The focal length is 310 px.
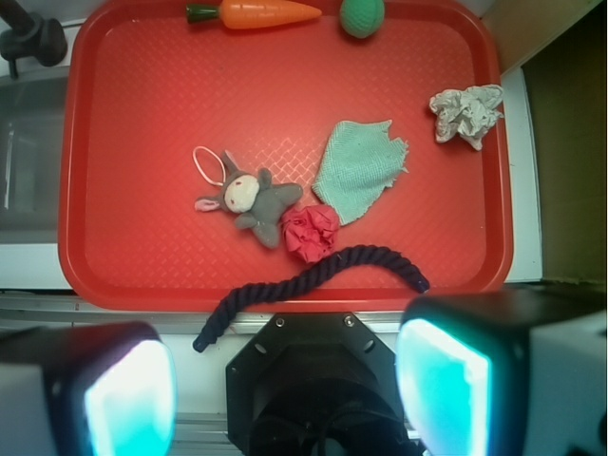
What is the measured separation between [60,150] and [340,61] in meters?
0.287

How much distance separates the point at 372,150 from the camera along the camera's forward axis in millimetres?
274

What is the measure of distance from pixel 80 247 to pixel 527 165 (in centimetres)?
44.5

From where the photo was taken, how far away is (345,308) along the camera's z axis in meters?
0.272

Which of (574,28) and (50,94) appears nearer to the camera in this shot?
(574,28)

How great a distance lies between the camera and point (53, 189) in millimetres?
288

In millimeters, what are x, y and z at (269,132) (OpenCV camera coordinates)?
(-18, -94, 294)

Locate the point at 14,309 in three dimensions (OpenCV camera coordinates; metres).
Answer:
(-0.266, 0.074, 0.280)

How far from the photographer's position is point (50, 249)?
0.933ft

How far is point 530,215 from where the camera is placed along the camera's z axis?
30.1cm

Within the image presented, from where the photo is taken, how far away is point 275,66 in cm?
29.9

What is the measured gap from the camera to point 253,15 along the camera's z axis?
0.289 meters

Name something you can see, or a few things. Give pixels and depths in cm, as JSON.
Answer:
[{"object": "red tray", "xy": [94, 276], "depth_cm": 28.1}, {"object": "orange toy carrot", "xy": [256, 14], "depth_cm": 28.9}, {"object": "crumpled red wad", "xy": [310, 231], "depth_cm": 25.3}, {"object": "green ball", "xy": [361, 16], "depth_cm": 28.0}, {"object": "grey plush mouse", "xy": [250, 196], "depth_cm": 25.4}, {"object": "white paper", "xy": [466, 111], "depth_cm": 25.9}]

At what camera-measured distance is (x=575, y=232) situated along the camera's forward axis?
0.264m

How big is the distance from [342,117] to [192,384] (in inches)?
11.18

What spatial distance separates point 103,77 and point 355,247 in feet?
0.965
